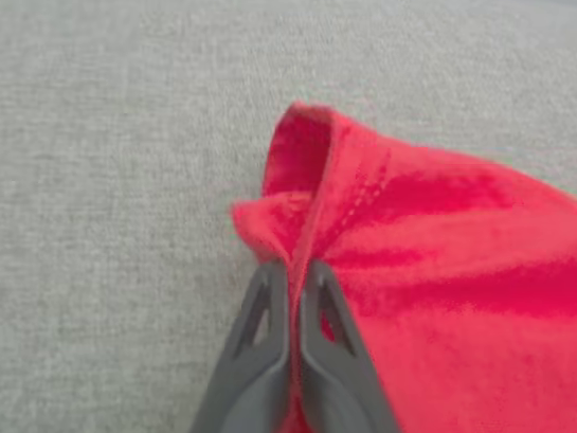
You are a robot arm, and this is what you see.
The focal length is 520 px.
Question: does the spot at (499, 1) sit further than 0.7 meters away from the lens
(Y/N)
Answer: N.

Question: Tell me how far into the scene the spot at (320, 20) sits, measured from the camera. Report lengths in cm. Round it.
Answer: 23 centimeters.

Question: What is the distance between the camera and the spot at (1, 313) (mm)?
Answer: 129 millimeters.

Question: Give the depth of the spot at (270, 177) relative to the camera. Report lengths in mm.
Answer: 154 millimeters.

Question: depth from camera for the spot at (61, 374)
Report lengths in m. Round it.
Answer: 0.12 meters.

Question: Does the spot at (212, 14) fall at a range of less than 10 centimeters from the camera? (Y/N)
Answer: N.

